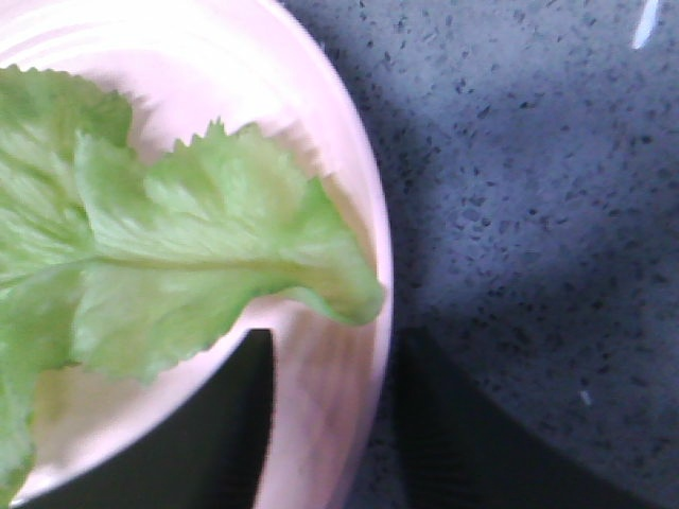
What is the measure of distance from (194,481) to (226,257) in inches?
2.73

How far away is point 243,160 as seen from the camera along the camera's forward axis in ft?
0.42

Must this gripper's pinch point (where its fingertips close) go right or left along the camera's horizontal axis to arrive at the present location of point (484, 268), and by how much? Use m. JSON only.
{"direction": "right", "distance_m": 0.036}

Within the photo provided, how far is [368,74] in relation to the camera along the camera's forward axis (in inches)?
5.77

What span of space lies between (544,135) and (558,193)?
0.01m

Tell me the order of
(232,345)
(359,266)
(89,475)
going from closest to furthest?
(89,475)
(359,266)
(232,345)

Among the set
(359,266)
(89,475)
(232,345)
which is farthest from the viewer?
(232,345)

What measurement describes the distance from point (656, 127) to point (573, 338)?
5.4 cm

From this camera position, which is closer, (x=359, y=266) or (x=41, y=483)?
(x=359, y=266)

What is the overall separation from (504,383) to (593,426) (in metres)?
0.02

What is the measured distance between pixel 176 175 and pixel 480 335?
0.277 feet

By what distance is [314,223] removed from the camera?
0.12m

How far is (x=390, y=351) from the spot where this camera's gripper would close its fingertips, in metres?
0.01

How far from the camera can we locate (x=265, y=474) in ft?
0.41

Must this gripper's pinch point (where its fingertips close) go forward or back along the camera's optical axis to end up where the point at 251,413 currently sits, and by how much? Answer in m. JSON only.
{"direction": "back", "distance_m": 0.032}

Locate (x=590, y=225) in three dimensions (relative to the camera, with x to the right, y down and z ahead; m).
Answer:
(0.060, -0.003, 0.126)

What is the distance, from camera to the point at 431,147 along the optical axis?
13.9cm

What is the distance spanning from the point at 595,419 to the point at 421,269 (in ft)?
0.17

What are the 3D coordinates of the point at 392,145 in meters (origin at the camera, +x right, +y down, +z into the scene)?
(0.014, -0.025, 0.140)

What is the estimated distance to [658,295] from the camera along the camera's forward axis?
0.12 meters

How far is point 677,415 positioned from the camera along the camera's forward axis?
116 mm

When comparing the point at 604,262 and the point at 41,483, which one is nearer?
the point at 604,262

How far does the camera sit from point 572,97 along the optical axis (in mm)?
132

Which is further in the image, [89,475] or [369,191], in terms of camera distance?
[369,191]

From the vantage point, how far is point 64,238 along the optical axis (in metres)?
0.14

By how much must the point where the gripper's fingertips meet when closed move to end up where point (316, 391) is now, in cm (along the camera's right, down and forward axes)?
(-0.5, 0.7, 0.6)

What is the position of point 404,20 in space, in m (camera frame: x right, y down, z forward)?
(0.018, -0.061, 0.148)
